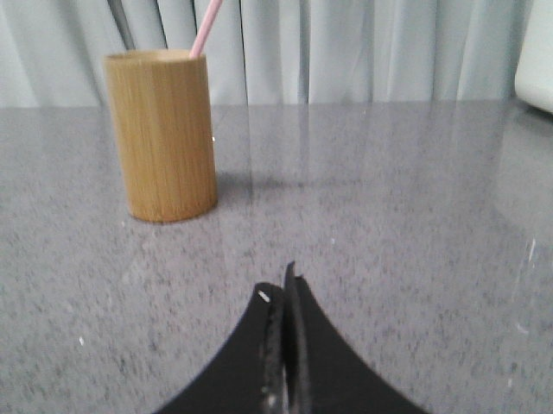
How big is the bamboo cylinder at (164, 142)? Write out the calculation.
Actual size ≈ 15.3 cm
Edge pixels: (153, 50), (174, 220)
Size in the image = √((174 − 153)² + (220 − 50)²) = 171 px
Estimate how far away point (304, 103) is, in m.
0.756
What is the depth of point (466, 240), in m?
0.324
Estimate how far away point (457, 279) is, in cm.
28.1
